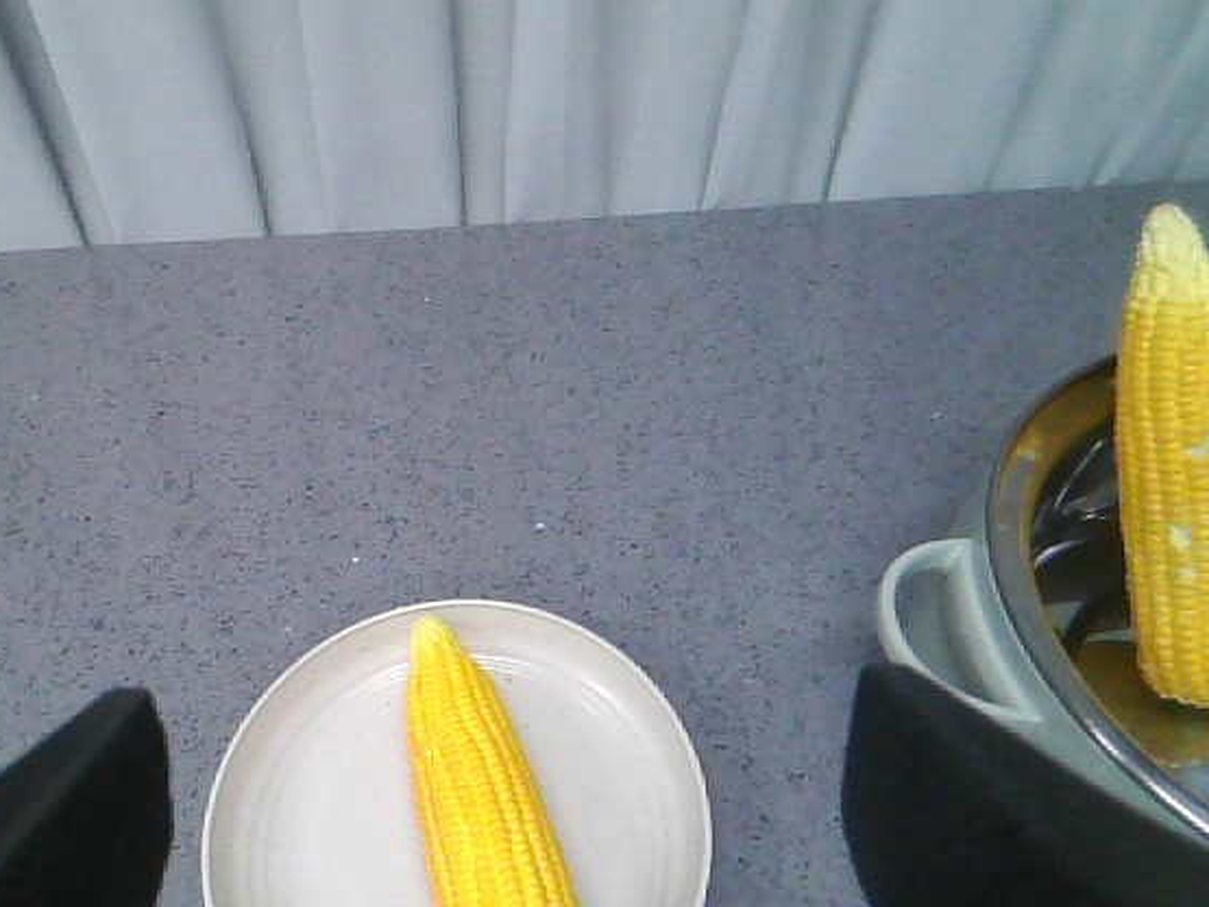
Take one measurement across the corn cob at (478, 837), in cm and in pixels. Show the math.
Actual size ≈ 4.6 cm
Endpoints: (426, 853), (547, 818)
Size in the image = √((547 − 426)² + (853 − 818)²) = 126 px
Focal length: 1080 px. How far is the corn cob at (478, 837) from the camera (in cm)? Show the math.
Depth = focal length × actual size ÷ size in the image = 1080 × 4.6 ÷ 126 = 39.4 cm
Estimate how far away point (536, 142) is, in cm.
66.5
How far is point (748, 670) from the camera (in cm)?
48.8
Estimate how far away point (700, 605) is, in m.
0.512
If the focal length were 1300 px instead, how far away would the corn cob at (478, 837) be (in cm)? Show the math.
Depth = focal length × actual size ÷ size in the image = 1300 × 4.6 ÷ 126 = 47.5 cm
